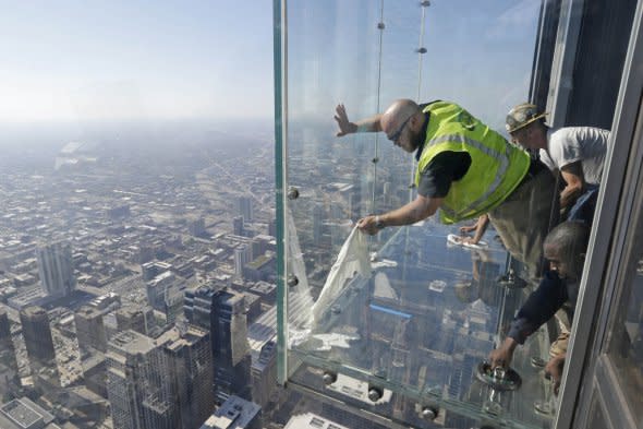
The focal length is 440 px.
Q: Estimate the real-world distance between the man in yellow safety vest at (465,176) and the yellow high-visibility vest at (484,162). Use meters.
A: ~0.12 m
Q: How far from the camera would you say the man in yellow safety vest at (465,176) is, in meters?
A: ~2.13 m
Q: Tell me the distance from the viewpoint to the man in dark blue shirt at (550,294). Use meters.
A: ~2.06 m
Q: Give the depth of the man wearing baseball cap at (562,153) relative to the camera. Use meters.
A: ~2.31 m
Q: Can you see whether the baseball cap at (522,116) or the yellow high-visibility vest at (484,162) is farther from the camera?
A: the baseball cap
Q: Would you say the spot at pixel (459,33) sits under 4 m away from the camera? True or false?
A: true
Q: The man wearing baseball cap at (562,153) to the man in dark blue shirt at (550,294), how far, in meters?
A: ~0.76 m
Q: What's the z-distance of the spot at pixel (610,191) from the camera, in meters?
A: ~1.50 m
